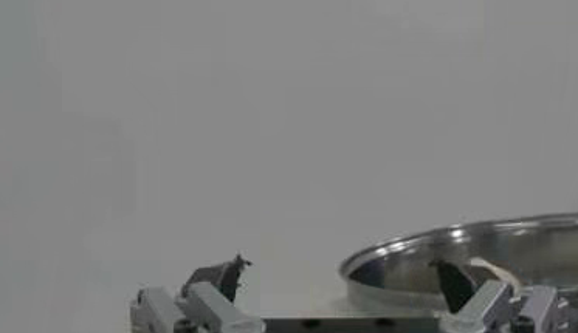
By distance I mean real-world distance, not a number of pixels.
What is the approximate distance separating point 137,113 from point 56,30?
15.3cm

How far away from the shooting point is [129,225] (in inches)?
28.15

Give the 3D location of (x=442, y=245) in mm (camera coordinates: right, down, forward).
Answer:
(157, 80, 516)

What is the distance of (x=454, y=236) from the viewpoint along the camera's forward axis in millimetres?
520

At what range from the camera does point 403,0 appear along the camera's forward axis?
0.72m

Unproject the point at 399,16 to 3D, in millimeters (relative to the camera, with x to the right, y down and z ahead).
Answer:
(159, -216, 719)

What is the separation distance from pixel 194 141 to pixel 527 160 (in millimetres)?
487

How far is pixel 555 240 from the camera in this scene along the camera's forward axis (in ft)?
1.59

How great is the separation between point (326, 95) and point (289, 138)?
0.08 metres

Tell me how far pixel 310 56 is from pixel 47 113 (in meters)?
0.37

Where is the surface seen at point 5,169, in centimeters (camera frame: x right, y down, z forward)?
(-38.0, 0.4, 69.9)

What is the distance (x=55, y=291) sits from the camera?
28.15 inches

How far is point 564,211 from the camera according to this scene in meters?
0.75

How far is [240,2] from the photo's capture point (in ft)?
2.31

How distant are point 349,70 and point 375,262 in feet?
1.09

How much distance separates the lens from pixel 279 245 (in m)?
0.73

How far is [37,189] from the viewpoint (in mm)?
704

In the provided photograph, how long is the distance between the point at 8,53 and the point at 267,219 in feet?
1.35
